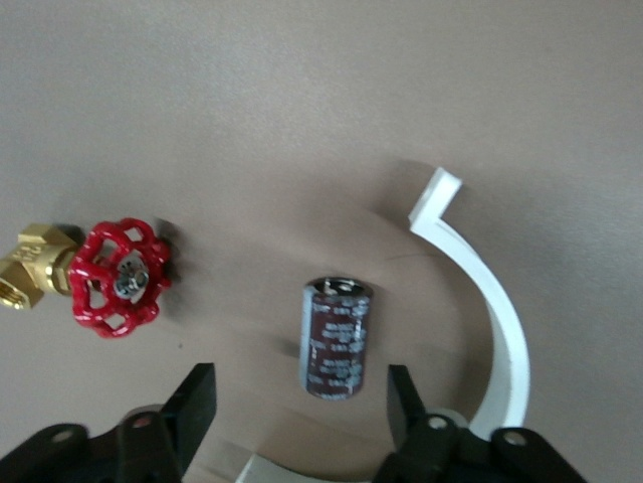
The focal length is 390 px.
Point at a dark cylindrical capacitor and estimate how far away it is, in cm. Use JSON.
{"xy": [336, 301], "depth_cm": 15.7}
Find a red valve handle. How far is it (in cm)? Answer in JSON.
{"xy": [92, 271], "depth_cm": 14.4}
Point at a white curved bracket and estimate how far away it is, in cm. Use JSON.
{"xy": [503, 408], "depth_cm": 16.5}
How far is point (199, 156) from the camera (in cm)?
17.7
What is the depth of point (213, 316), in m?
0.19
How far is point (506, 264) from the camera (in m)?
0.17
